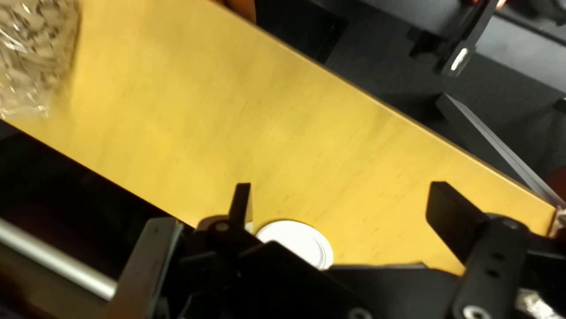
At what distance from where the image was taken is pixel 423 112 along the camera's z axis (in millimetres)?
1276

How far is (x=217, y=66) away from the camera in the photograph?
1.851 ft

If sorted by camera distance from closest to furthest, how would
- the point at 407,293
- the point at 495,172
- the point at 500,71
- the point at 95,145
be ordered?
the point at 407,293 < the point at 495,172 < the point at 95,145 < the point at 500,71

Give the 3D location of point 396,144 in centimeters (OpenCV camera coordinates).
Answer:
(19.3, -2.8, 55.6)

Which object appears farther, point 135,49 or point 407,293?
point 135,49

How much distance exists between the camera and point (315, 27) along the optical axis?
4.023 feet

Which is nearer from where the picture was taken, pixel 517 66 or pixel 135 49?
pixel 517 66

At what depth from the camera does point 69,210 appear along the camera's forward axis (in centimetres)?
111.4

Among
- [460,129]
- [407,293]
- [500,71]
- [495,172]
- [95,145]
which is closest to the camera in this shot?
[407,293]

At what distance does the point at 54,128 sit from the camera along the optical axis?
2.263ft

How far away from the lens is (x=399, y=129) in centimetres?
54.5

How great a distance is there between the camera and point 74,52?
0.61 metres

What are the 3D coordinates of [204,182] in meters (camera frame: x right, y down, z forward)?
(-0.163, 0.045, 0.671)

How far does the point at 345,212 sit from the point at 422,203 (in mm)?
141

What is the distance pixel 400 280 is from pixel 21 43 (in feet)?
2.19

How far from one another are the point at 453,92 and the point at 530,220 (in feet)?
2.54

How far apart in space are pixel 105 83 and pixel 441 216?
0.65 metres

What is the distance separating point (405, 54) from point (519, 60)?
951 mm

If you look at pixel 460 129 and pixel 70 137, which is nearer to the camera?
pixel 70 137

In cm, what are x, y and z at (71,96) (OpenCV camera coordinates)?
(-42.3, -12.7, 64.8)

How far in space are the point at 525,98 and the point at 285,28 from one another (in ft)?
2.99

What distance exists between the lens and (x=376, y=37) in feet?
3.94

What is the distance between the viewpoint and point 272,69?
1.793ft
